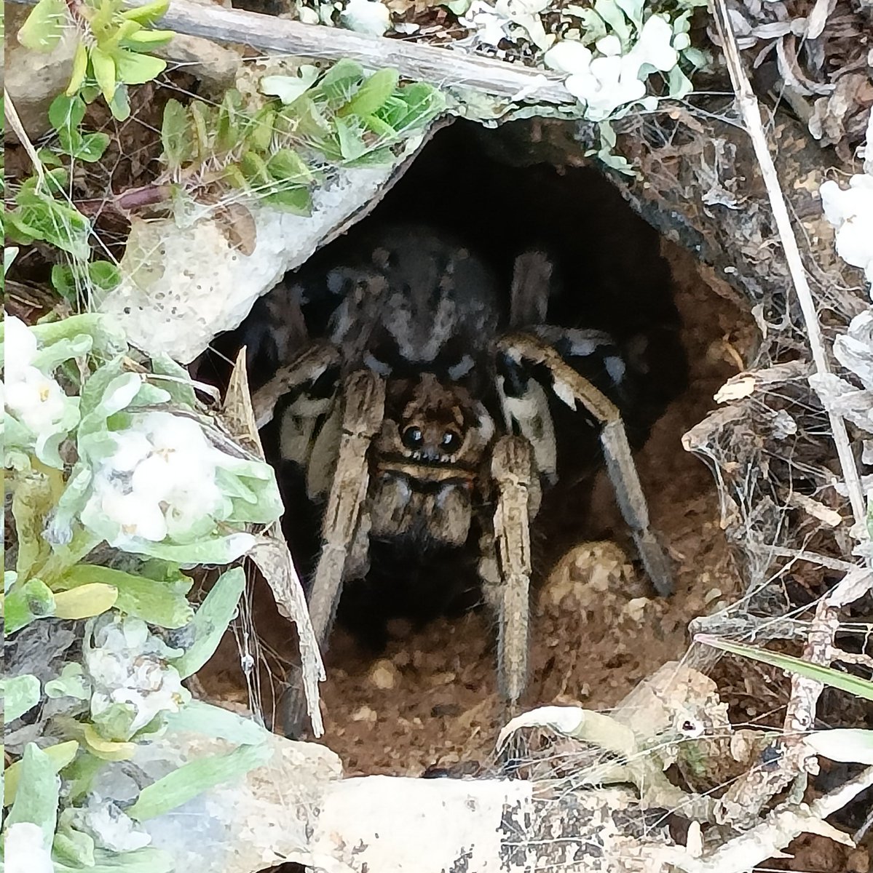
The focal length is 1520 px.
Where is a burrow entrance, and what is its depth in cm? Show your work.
Pixel: (576, 519)
Endpoints: (449, 768), (619, 196)
Apparent span = √((619 - 449)² + (768 - 196)²) = 597 px
Physical span ≈ 4.6 cm
Depth = focal length · physical span / apparent span = 1520 · 4.6 / 597 = 11.7 cm
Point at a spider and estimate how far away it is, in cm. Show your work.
Pixel: (435, 417)
Endpoints: (320, 260), (662, 592)
Apparent span = √((662 - 320)² + (592 - 260)²) = 477 px
Physical span ≈ 3.9 cm
Depth = focal length · physical span / apparent span = 1520 · 3.9 / 477 = 12.4 cm
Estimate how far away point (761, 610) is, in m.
0.098
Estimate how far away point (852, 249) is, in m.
0.087
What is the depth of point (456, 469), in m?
0.121
